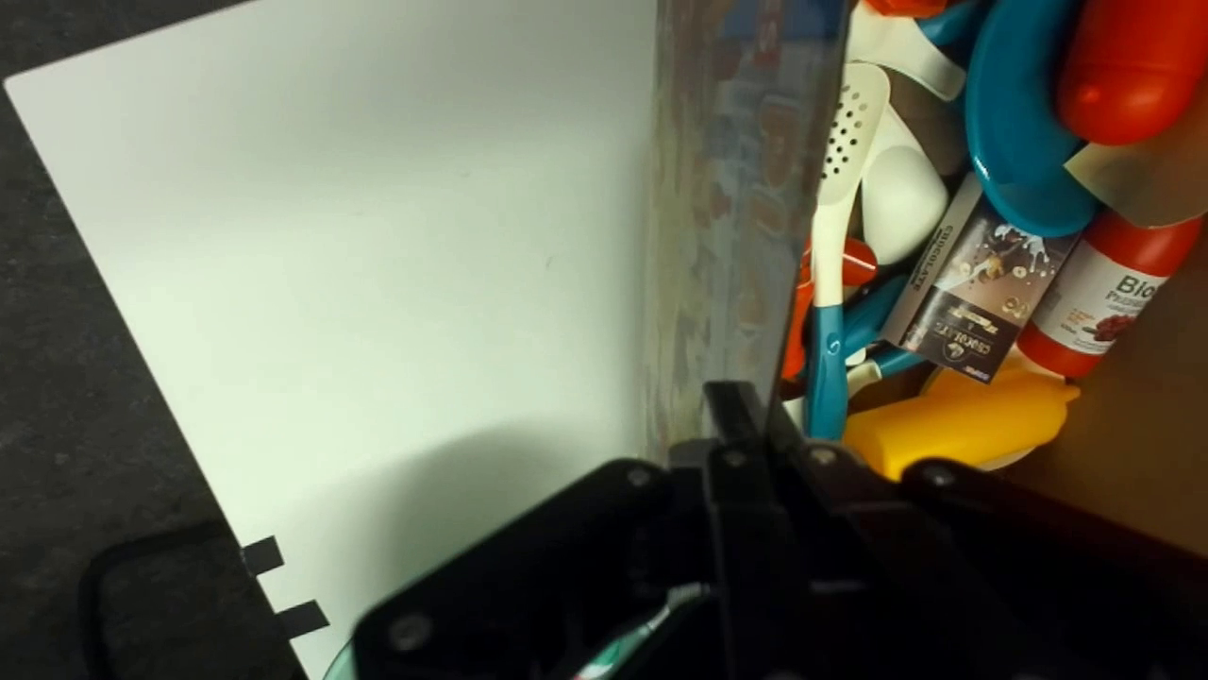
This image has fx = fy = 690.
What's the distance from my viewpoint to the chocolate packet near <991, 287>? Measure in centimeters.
27.1 cm
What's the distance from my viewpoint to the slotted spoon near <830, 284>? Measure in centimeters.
27.9 cm
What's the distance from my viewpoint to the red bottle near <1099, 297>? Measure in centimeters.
26.5 cm
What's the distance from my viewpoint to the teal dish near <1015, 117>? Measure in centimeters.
25.1 cm
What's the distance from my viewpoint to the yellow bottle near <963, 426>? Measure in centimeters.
28.4 cm
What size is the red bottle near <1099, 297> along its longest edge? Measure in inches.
2.6 in
